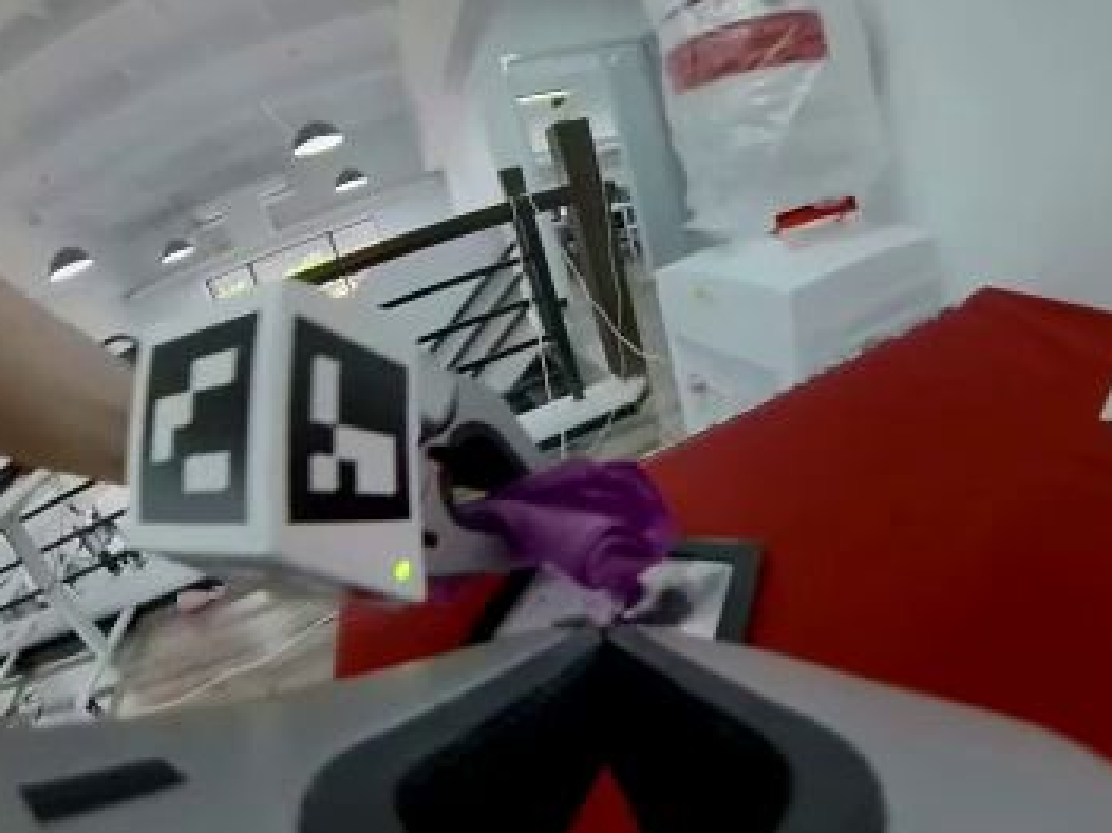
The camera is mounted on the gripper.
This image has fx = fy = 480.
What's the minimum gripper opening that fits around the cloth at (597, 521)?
52 mm
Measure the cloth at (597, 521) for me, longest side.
84 mm
